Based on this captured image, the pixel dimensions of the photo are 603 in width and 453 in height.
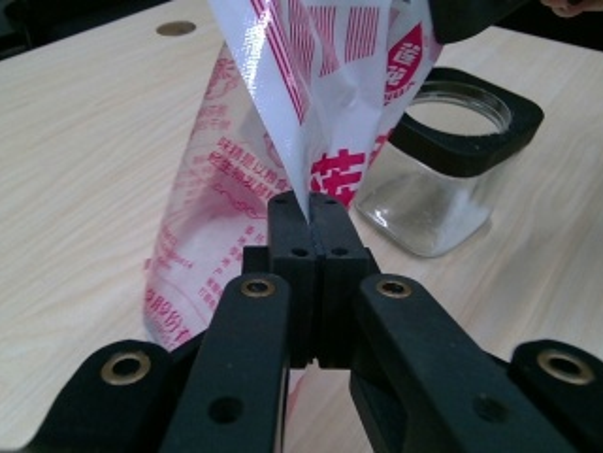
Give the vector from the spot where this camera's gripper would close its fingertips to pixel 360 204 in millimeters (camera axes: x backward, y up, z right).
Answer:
(-167, 10, 41)

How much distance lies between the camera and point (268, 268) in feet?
0.300

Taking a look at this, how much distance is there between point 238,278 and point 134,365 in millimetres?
25

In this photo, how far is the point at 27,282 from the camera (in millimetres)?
232

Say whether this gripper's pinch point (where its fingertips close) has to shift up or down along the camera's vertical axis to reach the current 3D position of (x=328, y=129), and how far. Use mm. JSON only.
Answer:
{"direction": "up", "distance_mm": 23}

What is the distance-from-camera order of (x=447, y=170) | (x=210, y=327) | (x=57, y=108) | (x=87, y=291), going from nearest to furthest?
(x=210, y=327)
(x=447, y=170)
(x=87, y=291)
(x=57, y=108)

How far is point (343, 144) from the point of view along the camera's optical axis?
0.403ft

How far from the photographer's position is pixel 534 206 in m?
0.293

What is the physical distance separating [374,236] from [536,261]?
98 mm

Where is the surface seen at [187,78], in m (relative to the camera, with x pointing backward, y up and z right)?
(-0.409, 0.150, -0.116)

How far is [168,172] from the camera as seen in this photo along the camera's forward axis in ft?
0.999

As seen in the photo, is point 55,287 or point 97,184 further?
point 97,184

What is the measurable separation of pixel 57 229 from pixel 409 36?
0.242 metres

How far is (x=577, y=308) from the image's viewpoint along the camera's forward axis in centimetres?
23.6

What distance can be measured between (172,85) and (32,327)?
0.270 metres

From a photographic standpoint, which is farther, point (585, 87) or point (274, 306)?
point (585, 87)

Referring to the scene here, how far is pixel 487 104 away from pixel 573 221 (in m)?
0.112

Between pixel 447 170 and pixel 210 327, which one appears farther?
pixel 447 170

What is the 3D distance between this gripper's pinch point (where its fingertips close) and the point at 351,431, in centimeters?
12.6

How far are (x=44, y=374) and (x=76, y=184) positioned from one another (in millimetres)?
150

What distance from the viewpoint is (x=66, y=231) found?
0.261 metres

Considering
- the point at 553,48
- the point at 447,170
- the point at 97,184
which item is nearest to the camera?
the point at 447,170

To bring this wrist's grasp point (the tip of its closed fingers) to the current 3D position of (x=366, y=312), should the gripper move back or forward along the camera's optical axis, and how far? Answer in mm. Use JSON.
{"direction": "back", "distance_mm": 35}

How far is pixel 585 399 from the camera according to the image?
55mm

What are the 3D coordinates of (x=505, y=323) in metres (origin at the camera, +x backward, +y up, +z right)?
(-0.228, -0.052, 0.110)

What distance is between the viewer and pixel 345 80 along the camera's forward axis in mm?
113

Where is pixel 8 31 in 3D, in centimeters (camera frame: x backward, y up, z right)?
(-131.9, 66.4, -99.7)
